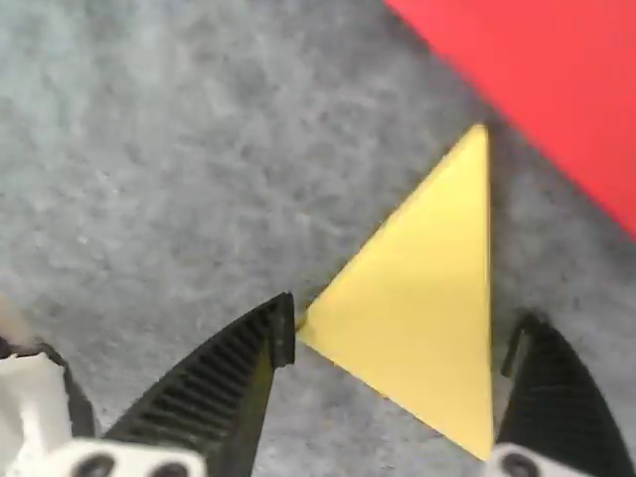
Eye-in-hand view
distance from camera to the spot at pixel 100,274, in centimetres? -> 13.5 centimetres.
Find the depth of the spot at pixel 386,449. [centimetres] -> 15.0 centimetres.
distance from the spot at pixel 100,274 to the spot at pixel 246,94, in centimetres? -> 7.3 centimetres.
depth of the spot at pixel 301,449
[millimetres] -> 159 millimetres.
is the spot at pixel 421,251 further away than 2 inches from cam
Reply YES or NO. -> YES.
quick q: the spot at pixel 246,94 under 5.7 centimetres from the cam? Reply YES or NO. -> NO.
